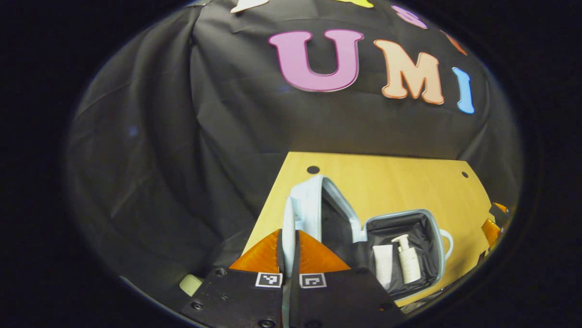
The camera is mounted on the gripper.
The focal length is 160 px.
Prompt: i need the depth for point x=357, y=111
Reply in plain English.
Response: Its depth is about 20.5in.

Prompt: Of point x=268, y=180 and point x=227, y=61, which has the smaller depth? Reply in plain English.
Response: Closer: point x=227, y=61

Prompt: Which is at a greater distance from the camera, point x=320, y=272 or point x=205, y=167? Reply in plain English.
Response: Point x=205, y=167, I'd say.

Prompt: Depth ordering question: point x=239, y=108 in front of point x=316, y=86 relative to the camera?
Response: No.

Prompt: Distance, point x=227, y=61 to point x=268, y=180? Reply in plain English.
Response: About 28.5in.

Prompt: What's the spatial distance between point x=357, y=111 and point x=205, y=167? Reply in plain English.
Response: About 28.7in.

